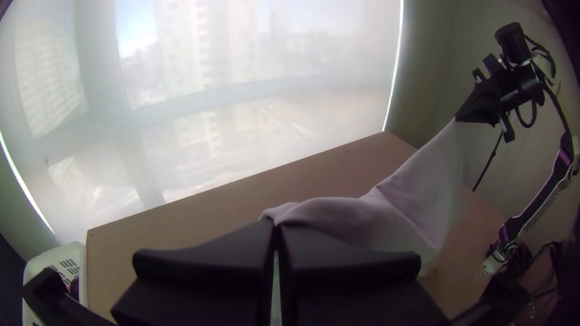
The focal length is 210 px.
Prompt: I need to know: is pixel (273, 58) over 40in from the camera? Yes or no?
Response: No.

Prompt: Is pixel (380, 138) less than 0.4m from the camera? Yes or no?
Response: No.

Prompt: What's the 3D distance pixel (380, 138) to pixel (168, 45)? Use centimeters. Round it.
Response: 85cm.

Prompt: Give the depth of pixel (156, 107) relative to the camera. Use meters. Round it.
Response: 0.55m.

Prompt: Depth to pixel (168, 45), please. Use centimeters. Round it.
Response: 47cm.

